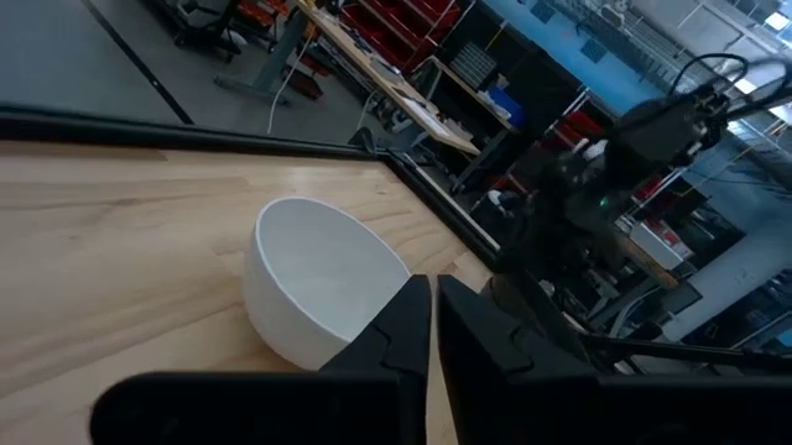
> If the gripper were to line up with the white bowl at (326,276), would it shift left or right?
Left.
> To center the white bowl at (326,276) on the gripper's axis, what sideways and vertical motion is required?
2.9 in to the left, 4.1 in down.
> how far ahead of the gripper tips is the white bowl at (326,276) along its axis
Roughly 8.6 in.
